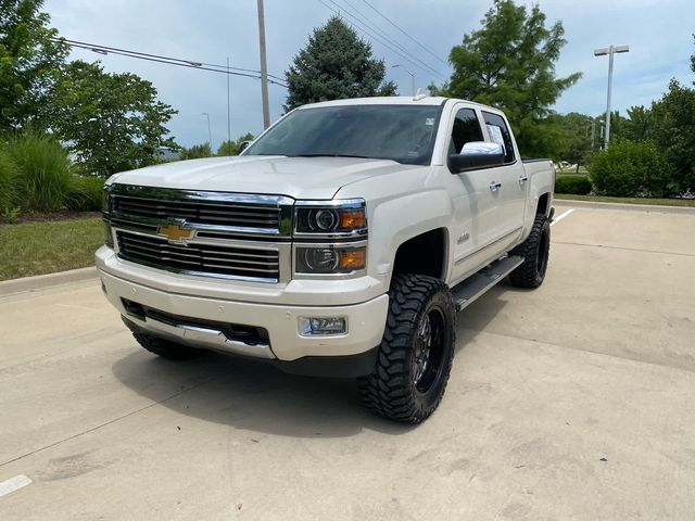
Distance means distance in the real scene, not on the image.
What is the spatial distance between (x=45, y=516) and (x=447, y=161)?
3023 mm

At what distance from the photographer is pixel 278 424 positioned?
3.32 metres

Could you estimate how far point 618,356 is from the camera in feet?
14.9

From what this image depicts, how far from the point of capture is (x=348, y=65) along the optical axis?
85.2 feet

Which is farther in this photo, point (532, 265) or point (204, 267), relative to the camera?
point (532, 265)

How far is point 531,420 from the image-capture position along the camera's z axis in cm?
342

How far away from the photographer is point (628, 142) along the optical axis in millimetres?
22188

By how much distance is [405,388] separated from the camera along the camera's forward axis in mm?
3100

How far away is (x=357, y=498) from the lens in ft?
8.58

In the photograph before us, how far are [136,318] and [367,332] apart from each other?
1.47 m

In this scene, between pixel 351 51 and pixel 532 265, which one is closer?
pixel 532 265

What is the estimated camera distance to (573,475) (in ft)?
9.28

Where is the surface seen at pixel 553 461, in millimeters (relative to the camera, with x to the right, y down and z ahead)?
(1078, 1056, 2959)

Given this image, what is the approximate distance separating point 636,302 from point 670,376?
2.24 m

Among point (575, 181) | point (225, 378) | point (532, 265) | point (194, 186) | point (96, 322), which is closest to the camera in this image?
point (194, 186)

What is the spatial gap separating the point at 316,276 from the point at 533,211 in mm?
4173

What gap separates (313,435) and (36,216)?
373 inches

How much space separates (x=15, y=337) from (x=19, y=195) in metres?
6.91

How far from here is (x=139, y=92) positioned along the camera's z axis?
17953 millimetres

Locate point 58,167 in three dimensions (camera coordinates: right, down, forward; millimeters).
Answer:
(-5742, -1842, 11203)

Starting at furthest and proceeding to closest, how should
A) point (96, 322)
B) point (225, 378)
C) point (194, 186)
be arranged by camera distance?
point (96, 322)
point (225, 378)
point (194, 186)

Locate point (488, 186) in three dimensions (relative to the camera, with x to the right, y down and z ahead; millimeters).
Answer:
(1125, -595, 4516)

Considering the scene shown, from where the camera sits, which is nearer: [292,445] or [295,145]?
[292,445]
